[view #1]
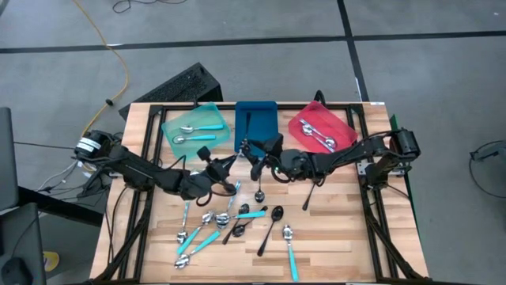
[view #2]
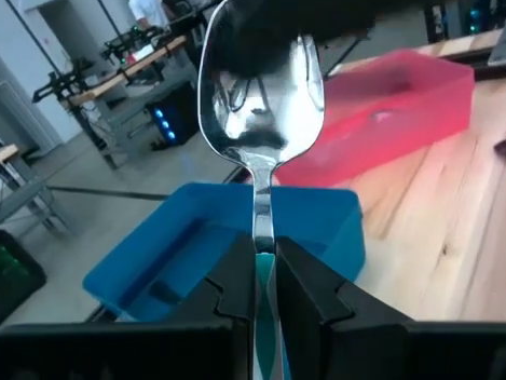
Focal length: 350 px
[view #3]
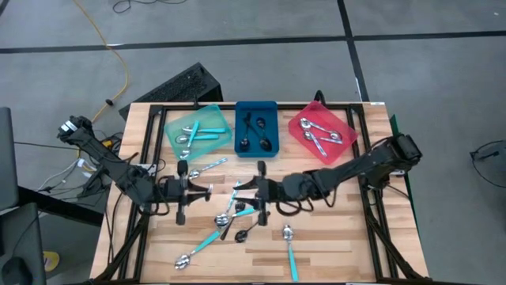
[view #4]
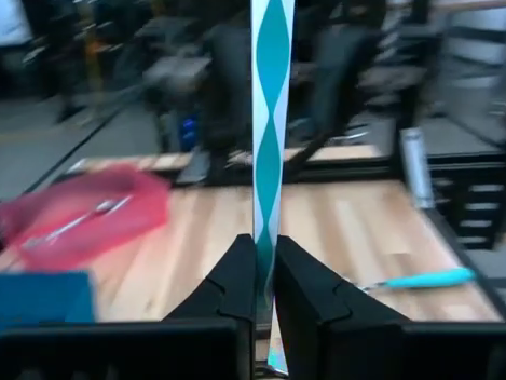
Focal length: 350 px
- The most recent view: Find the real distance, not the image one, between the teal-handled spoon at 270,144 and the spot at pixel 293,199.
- 0.601 m
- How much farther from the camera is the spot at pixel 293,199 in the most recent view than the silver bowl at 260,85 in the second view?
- 0.551 m
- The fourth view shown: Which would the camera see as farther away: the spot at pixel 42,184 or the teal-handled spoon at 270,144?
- the spot at pixel 42,184
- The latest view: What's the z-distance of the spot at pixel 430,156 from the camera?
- 0.758 m
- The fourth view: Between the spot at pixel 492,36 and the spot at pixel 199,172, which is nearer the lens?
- the spot at pixel 199,172
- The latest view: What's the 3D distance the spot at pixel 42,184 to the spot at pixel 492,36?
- 4.428 m
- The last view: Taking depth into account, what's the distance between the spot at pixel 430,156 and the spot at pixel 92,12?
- 4.365 m
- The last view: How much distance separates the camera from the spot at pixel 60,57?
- 4.121 m
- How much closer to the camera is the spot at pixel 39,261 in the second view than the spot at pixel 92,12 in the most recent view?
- 1.277 m
